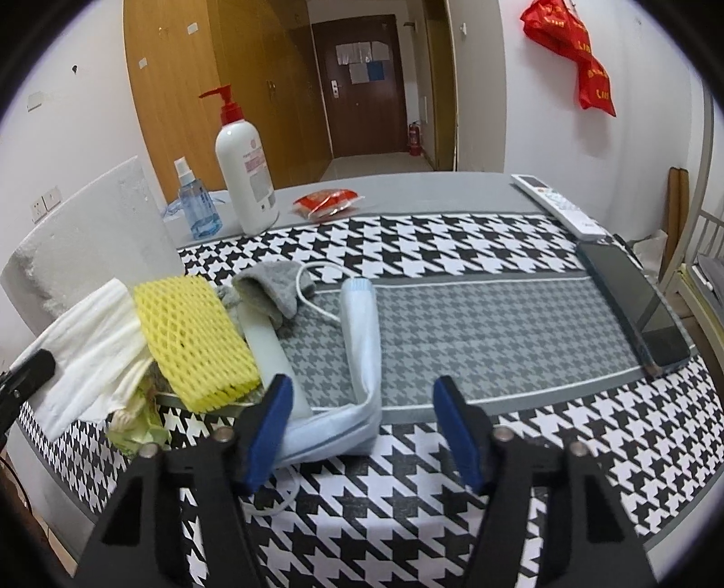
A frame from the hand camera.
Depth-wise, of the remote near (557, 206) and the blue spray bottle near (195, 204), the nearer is the remote.
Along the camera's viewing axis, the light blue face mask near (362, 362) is 120 mm out.
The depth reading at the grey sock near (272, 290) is 169 mm.
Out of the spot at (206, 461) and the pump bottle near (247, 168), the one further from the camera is the pump bottle near (247, 168).
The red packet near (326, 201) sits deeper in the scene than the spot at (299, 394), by 158 mm.
